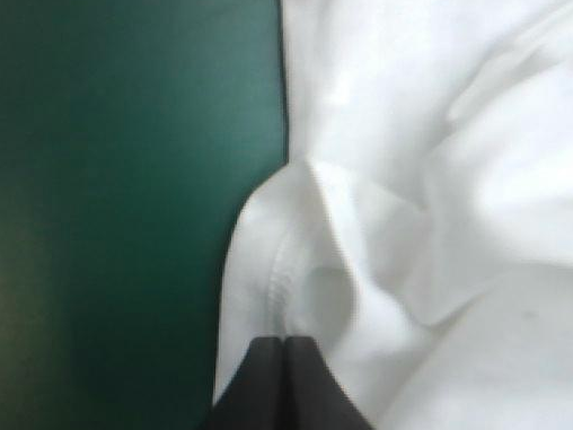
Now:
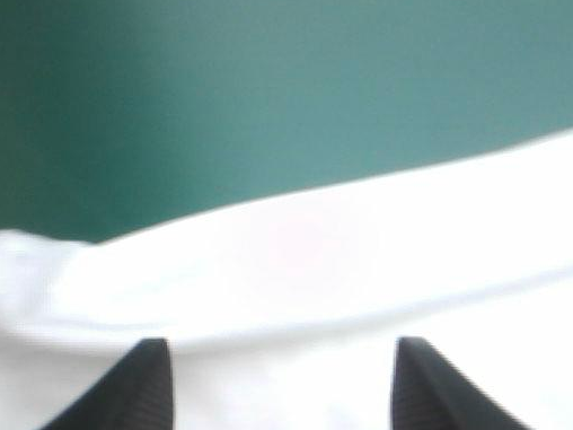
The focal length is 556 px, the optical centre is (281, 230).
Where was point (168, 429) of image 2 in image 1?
on the gripper
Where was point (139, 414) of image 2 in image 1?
on the gripper
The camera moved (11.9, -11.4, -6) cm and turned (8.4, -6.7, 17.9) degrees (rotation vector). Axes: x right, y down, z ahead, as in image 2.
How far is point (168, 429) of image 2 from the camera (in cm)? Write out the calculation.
Same point in image 1: it moves with the camera, so can't triangulate
Depth ≈ 11.3 cm
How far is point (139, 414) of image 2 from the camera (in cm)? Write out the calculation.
Same point in image 1: it moves with the camera, so can't triangulate
Depth ≈ 9.4 cm
